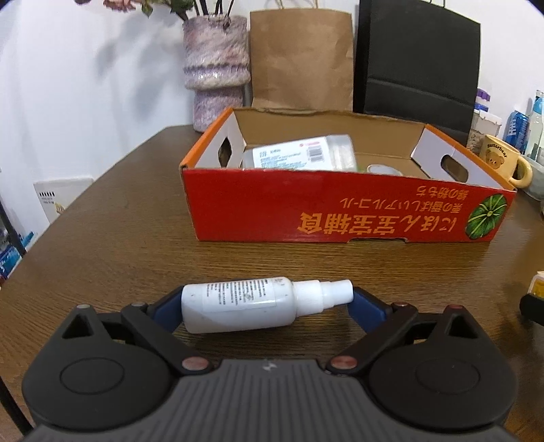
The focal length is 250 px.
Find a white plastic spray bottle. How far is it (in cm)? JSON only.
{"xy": [238, 308], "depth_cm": 12.0}
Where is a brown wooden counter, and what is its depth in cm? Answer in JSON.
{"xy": [102, 238], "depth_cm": 21.9}
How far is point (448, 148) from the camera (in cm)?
29.3
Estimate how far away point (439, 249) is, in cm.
20.8
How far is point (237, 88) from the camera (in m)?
0.445
